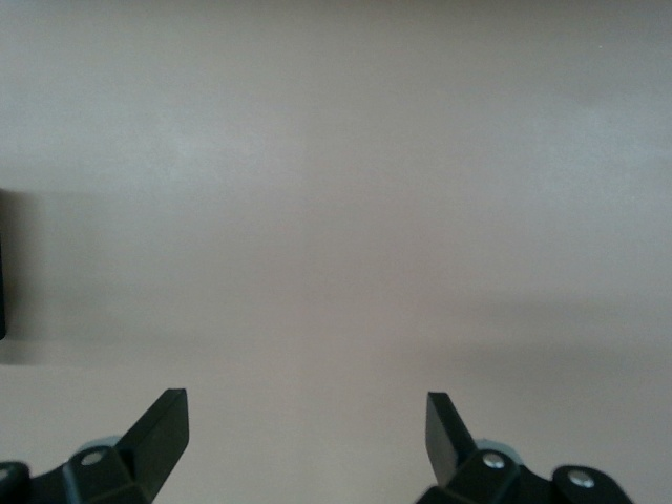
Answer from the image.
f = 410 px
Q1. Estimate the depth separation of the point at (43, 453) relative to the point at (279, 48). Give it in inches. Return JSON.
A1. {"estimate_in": 3.2}

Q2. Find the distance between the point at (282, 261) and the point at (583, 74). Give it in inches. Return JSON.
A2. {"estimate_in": 17.7}

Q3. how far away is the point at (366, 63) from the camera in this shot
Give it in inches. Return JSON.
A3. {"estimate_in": 20.3}

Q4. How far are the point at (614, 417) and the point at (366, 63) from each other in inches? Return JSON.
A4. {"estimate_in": 22.7}

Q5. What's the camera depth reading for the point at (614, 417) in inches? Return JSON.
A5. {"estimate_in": 21.5}

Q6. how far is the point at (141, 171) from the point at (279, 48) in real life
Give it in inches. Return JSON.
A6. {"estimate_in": 9.7}

